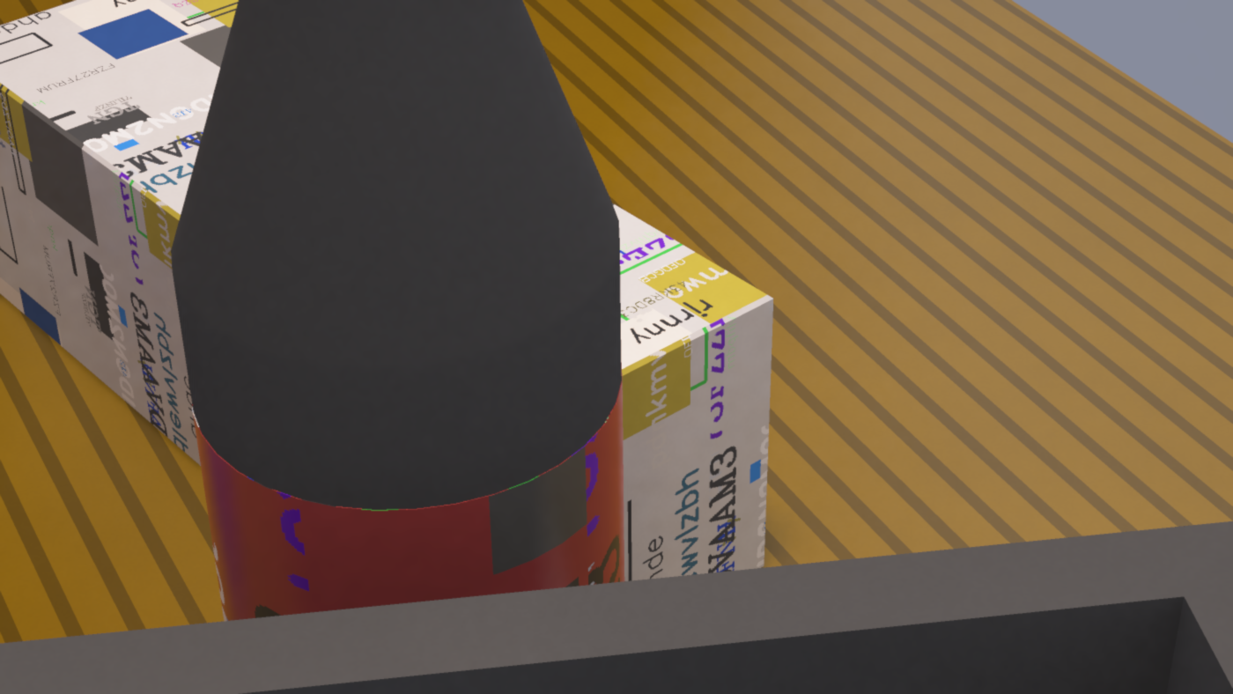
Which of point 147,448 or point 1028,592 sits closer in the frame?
point 1028,592

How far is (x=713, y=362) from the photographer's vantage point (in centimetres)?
40.6

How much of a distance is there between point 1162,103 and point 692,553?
9.87 inches

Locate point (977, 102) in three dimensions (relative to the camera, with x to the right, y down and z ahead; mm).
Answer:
(101, -68, 610)

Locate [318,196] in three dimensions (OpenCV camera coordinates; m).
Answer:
(-0.036, -0.018, 0.265)

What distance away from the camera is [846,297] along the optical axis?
53.0 cm

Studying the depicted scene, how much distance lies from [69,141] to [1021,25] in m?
0.305

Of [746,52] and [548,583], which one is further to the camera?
[746,52]

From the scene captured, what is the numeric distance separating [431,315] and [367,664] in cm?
4.5

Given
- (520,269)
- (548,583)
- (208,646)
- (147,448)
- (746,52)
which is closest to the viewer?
(208,646)

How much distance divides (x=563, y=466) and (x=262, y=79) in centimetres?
6.5

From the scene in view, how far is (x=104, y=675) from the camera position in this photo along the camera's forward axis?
24.6cm

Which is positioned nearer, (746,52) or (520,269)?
(520,269)

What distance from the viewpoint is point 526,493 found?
28.8 cm

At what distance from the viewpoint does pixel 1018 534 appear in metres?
0.456

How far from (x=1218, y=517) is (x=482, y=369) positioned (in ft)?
0.779

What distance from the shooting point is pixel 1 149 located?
1.626 feet

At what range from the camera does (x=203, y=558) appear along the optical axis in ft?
1.484

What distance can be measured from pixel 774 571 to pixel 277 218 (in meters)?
0.074

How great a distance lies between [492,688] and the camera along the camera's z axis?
0.248 meters

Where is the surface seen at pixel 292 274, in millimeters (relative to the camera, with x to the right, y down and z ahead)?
(-40, -9, 268)

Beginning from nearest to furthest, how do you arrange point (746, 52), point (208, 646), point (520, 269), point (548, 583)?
point (208, 646)
point (520, 269)
point (548, 583)
point (746, 52)

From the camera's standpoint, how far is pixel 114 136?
1.516 ft
